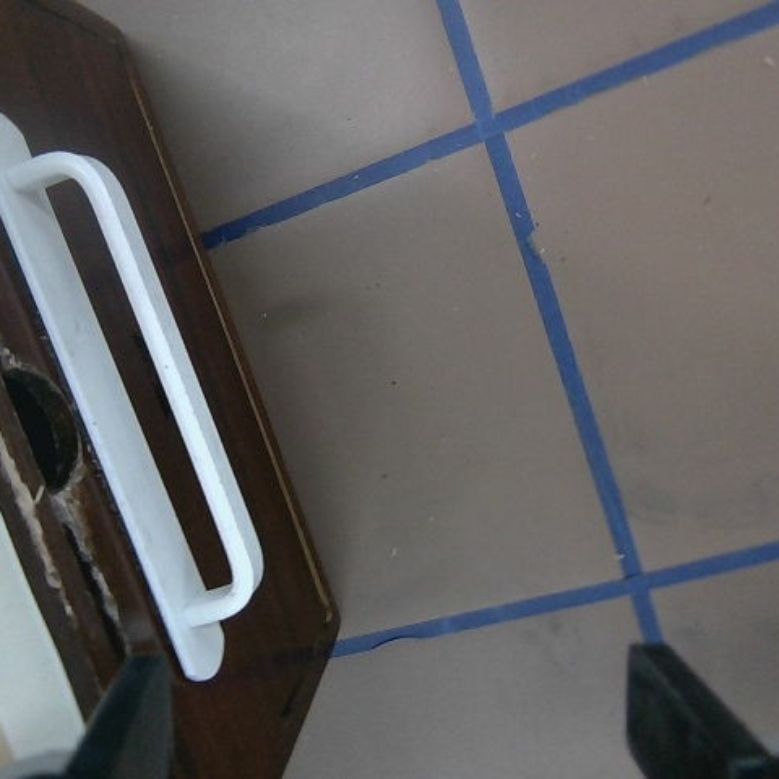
How distant is the white bar handle at (18, 177) from the gripper fingertips? A rough figure will do.
19 cm
